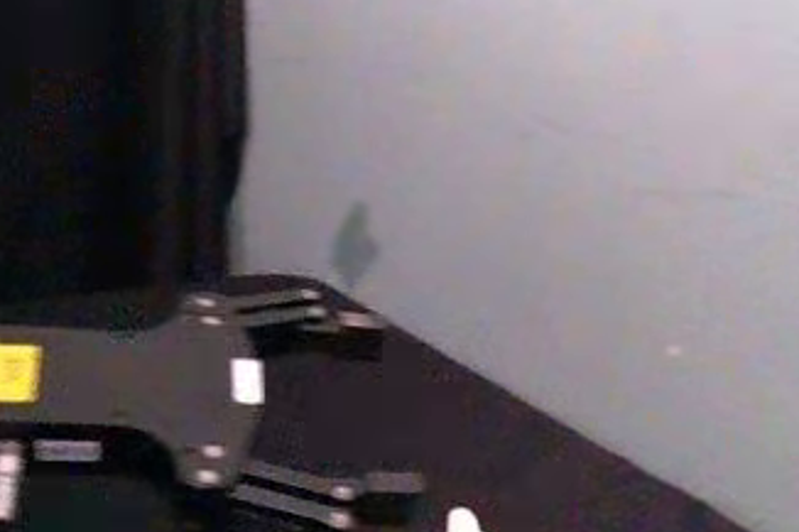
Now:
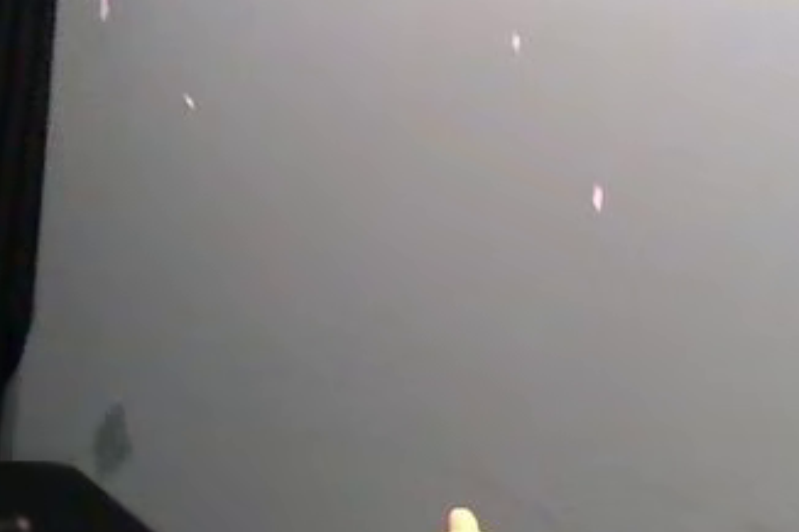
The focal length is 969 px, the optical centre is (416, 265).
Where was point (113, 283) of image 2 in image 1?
[339, 64]
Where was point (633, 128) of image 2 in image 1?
out of view
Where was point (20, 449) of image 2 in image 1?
[254, 268]
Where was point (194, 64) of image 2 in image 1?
out of view
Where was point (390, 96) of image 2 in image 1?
out of view
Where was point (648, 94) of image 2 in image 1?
out of view
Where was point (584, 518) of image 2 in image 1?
out of view
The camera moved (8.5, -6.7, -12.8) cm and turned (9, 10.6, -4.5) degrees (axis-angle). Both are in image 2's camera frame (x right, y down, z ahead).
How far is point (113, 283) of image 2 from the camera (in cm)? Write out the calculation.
Same point in image 1: (339, 64)
Lens distortion: small
Without the rotation = (339, 64) rotated by (-9, -10.6, 4.5) degrees = (168, 203)
Parallax in y = 203 - 283 = -80 px
Pixels from centre = 203 - 265 = -62 px
Depth = (focal length * move down - pixels from centre * move ahead) / parallax = (969 * (-6.7) - (-62) * (-12.8)) / (-80) = (-6492.3 - 793.6) / (-80) = -7285.9 / (-80) = 91.1 cm
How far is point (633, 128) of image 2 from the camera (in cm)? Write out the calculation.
Same point in image 1: out of view, so can't triangulate
Estimated depth ~ 51.8 cm
